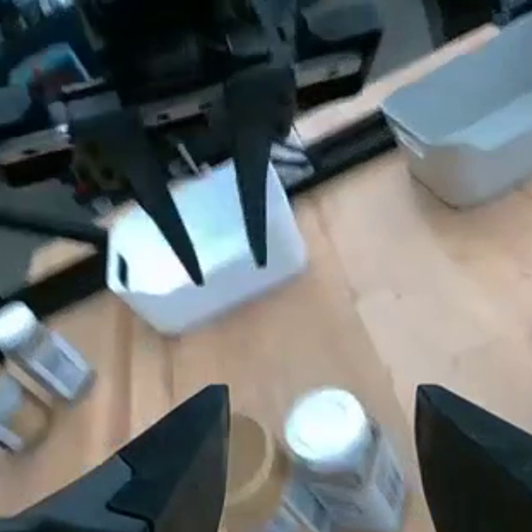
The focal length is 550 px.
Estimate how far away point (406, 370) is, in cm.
43.1
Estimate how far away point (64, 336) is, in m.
0.672
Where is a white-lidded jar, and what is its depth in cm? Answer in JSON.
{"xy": [337, 443], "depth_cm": 28.9}
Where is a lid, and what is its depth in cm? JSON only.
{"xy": [11, 327], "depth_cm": 51.5}
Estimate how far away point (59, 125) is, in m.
0.237
